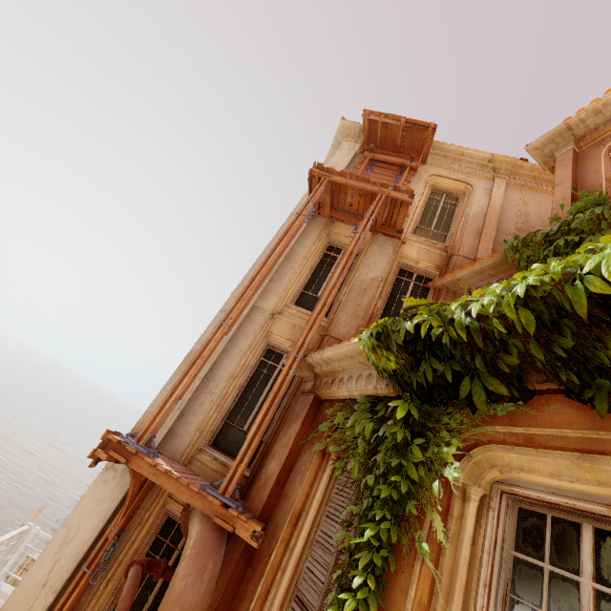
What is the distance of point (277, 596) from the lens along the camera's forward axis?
3.62 meters

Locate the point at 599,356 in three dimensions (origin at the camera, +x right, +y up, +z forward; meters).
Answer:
(1.84, -0.32, 1.92)

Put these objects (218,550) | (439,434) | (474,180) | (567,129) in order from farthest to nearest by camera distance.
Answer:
1. (474,180)
2. (567,129)
3. (218,550)
4. (439,434)

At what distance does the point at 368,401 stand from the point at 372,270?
494 centimetres

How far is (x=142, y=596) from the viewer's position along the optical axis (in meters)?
5.23

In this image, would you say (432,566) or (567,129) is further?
(567,129)

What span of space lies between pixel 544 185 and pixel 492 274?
562 cm

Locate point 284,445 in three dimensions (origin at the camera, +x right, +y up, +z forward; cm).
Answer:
(-36, -233, 509)

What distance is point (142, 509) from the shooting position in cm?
552

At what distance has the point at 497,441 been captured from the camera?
2457mm

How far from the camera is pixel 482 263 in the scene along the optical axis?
276 inches

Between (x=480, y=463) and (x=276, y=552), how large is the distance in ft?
9.59

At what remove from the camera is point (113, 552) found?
5.19 metres

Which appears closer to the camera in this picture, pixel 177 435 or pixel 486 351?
pixel 486 351

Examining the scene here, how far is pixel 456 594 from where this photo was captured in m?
2.17

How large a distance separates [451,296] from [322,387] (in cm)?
459

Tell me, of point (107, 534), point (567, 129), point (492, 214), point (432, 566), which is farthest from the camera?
point (492, 214)

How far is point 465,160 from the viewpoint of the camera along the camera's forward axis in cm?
1061

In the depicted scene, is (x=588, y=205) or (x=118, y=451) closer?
(x=118, y=451)

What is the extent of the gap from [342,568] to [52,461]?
266ft

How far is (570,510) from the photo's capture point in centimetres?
214

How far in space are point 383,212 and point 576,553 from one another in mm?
7440

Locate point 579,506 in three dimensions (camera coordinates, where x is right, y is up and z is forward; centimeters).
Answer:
(183, -134, 204)
